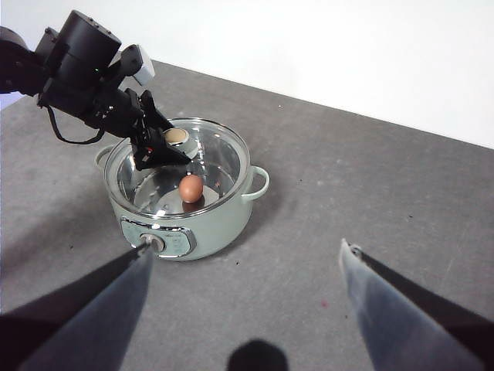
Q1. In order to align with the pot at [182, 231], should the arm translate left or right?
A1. left

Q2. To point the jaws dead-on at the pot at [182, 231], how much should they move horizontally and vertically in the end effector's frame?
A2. 10.3 centimeters left / 17.8 centimeters down

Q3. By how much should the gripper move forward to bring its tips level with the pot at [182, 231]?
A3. 33.8 centimeters

